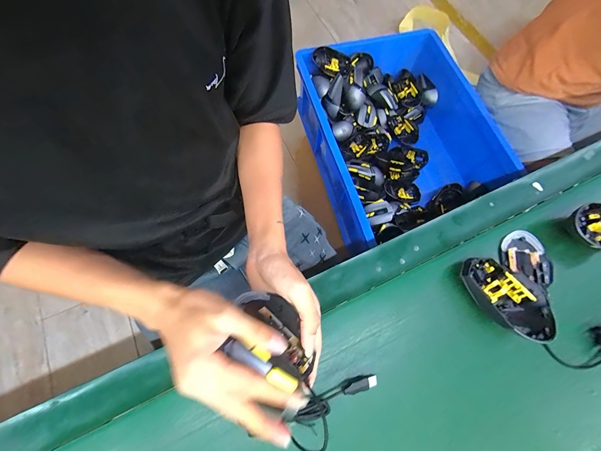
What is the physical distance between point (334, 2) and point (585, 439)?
219.8 centimetres

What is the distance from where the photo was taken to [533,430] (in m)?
0.33

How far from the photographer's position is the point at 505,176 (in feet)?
2.26

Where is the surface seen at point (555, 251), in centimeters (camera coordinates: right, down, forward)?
(38.7, 4.0, 40.0)

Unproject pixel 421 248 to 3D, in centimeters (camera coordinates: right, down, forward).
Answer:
(18.2, 3.5, 39.6)

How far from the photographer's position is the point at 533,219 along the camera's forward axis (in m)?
0.42

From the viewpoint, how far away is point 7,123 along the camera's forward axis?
170 millimetres

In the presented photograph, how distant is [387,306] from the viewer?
1.212ft

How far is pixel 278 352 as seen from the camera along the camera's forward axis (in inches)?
9.57

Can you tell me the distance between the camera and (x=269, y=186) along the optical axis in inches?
13.35

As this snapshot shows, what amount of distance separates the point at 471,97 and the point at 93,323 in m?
1.48

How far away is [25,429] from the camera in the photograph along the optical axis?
302 mm

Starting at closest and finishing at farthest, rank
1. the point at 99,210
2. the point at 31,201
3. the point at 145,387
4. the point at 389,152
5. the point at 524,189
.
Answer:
the point at 31,201
the point at 99,210
the point at 145,387
the point at 524,189
the point at 389,152

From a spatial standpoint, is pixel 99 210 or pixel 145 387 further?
pixel 145 387

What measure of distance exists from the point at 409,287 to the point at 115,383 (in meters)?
0.40

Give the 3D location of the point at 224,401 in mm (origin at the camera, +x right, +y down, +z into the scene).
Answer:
(-65, 151, 227)

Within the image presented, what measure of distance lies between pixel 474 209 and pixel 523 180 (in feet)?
0.37

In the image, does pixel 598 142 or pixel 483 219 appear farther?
pixel 598 142

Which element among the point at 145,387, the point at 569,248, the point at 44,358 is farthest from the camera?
the point at 44,358

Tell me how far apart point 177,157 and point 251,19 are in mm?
142

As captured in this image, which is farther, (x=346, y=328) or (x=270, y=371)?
(x=346, y=328)

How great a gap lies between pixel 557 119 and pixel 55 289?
1.04 metres

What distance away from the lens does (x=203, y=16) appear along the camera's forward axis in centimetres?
19.6
